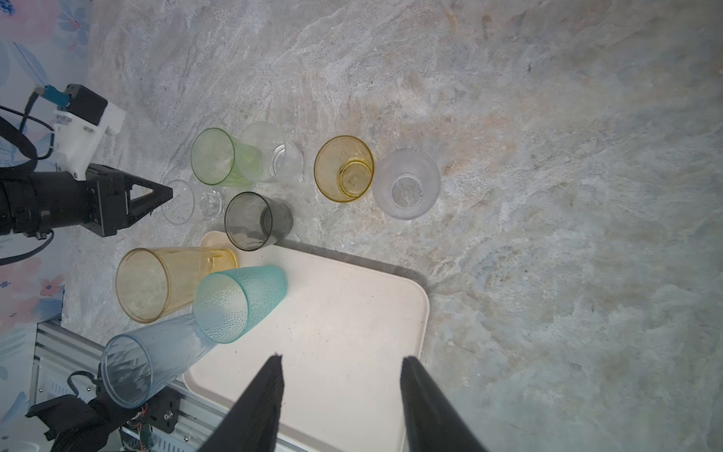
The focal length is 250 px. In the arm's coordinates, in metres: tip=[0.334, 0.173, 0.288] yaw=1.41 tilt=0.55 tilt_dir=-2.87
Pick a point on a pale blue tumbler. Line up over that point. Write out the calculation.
Pale blue tumbler: pixel (237, 297)
Going straight down, the gripper lands at: (396, 271)
Offset right in the picture ≈ -0.175 m
Offset up in the picture ≈ -0.021 m
Picture right, in the arm's axes = (cos(yaw), sin(yaw)) = (cos(1.41), sin(1.41)) = (0.160, 0.987)
Picture up, in the arm's axes = (-sin(yaw), cos(yaw)) = (-0.987, 0.160)
Move = offset right × picture right + offset up × picture up = -0.175 × (0.160, 0.987) + (-0.021) × (-0.987, 0.160) = (-0.007, -0.176) m
Goal = tip + move = (0.334, 0.173) + (-0.007, -0.176) = (0.327, -0.003) m
Distance to move = √((-0.007)² + (-0.176)²) = 0.176 m
Lined up before moving (within 0.02 m)? 0.176 ≥ 0.02, so no
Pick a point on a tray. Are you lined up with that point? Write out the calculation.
Tray: pixel (347, 322)
Going straight down, the gripper lands at: (396, 271)
Offset right in the picture ≈ -0.072 m
Offset up in the picture ≈ -0.075 m
Picture right, in the arm's axes = (cos(yaw), sin(yaw)) = (cos(1.41), sin(1.41)) = (0.160, 0.987)
Picture up, in the arm's axes = (-sin(yaw), cos(yaw)) = (-0.987, 0.160)
Move = offset right × picture right + offset up × picture up = -0.072 × (0.160, 0.987) + (-0.075) × (-0.987, 0.160) = (0.063, -0.083) m
Goal = tip + move = (0.334, 0.173) + (0.063, -0.083) = (0.397, 0.090) m
Distance to move = √(0.063² + (-0.083)²) = 0.104 m
Lined up (within 0.02 m)? 0.104 ≥ 0.02, so no
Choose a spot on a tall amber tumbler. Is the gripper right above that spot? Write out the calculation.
Tall amber tumbler: pixel (159, 275)
Going straight down, the gripper lands at: (396, 271)
Offset right in the picture ≈ -0.266 m
Offset up in the picture ≈ 0.001 m
Picture right, in the arm's axes = (cos(yaw), sin(yaw)) = (cos(1.41), sin(1.41)) = (0.160, 0.987)
Picture up, in the arm's axes = (-sin(yaw), cos(yaw)) = (-0.987, 0.160)
Move = offset right × picture right + offset up × picture up = -0.266 × (0.160, 0.987) + 0.001 × (-0.987, 0.160) = (-0.044, -0.262) m
Goal = tip + move = (0.334, 0.173) + (-0.044, -0.262) = (0.290, -0.089) m
Distance to move = √((-0.044)² + (-0.262)²) = 0.266 m
Lined up (within 0.02 m)? 0.266 ≥ 0.02, so no
